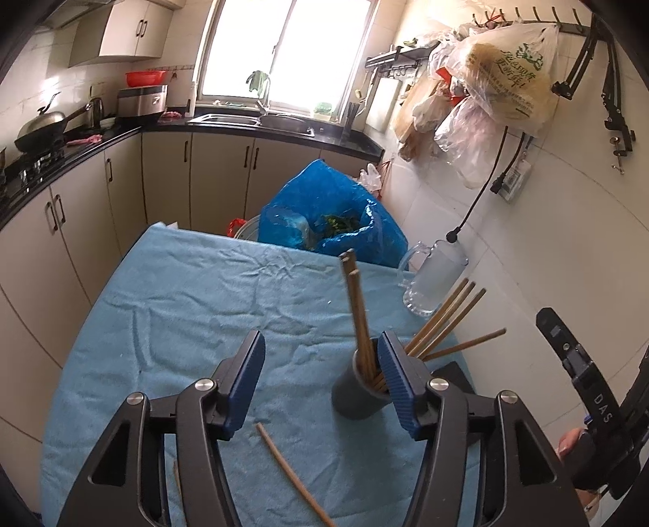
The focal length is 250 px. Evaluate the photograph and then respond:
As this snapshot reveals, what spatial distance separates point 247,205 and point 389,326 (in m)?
1.251

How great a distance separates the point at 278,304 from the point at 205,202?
126.8 centimetres

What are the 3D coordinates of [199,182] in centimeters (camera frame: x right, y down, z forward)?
(-73.8, -53.5, 130.0)

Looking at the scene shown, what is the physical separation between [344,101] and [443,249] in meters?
1.644

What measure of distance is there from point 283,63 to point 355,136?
2.653 feet

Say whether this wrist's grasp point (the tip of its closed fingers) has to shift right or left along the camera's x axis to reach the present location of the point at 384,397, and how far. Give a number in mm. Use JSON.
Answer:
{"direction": "right", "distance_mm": 68}

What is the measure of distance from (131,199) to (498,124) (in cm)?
176.9

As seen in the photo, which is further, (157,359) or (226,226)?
(226,226)

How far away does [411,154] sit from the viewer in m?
0.916

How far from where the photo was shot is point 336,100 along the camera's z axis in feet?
5.184

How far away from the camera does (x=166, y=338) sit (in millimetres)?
308

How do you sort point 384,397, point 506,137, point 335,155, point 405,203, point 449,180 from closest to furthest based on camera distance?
point 384,397 → point 506,137 → point 449,180 → point 405,203 → point 335,155

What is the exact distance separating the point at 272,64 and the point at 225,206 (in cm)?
115.0

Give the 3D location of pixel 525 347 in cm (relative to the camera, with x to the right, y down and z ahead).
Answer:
(43.8, 16.4, 38.4)

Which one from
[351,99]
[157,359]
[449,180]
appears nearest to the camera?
[157,359]

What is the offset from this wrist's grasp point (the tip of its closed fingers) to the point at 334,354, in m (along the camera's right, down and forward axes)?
(0.019, 0.097, 0.247)

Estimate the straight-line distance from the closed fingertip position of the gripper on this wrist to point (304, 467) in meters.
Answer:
0.232

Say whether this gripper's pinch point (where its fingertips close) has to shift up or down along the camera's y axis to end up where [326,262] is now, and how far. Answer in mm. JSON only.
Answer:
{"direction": "up", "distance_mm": 55}

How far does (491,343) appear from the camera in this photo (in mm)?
485

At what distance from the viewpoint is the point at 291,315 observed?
415 mm

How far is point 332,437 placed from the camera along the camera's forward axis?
0.903ft

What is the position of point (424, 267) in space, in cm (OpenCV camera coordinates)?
(20.4, -0.8, 47.2)

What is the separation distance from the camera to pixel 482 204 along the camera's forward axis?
1.861ft

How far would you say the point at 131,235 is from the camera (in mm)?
1245

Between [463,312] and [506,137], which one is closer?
[463,312]

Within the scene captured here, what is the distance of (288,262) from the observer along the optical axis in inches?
20.17

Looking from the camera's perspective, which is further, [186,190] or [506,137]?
[186,190]
